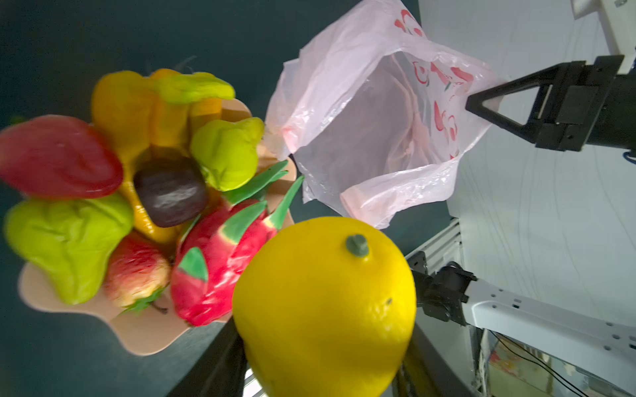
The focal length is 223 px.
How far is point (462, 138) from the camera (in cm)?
25.5
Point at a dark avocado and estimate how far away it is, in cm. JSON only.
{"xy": [170, 191], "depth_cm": 18.8}
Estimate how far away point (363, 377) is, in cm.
6.0
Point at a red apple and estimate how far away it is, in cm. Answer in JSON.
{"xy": [58, 157], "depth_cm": 14.4}
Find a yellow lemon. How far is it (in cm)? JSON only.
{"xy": [324, 310], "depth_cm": 6.2}
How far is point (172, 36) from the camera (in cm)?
27.5
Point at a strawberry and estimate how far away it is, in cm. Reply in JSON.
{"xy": [136, 272], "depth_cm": 19.5}
